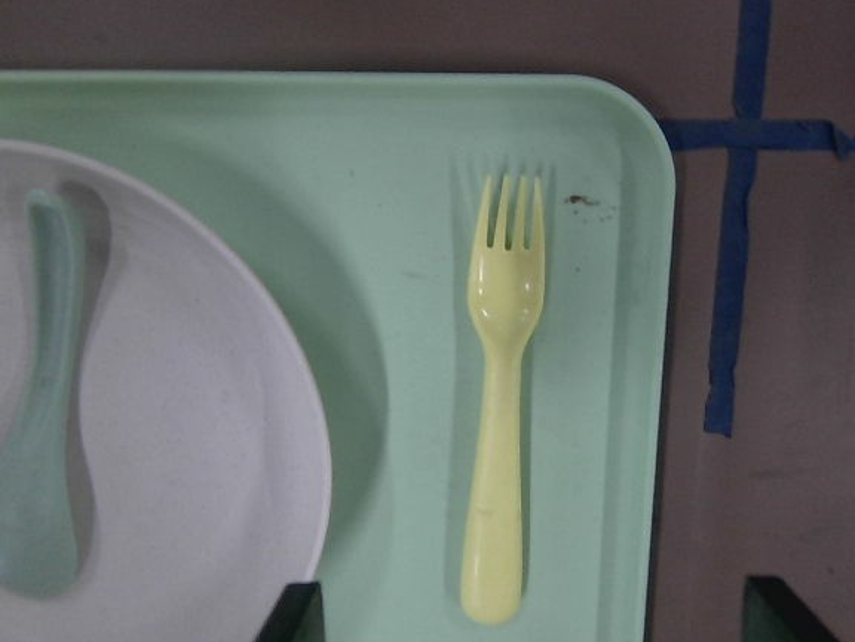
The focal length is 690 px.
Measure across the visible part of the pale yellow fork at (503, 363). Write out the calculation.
Real span ~ 16.0 cm
Edge pixels: (498, 623), (508, 178)
Span in the image = sqrt((508 - 498)**2 + (623 - 178)**2) = 445 px
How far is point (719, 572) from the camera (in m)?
0.26
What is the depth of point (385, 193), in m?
0.23
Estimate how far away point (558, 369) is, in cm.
24.0
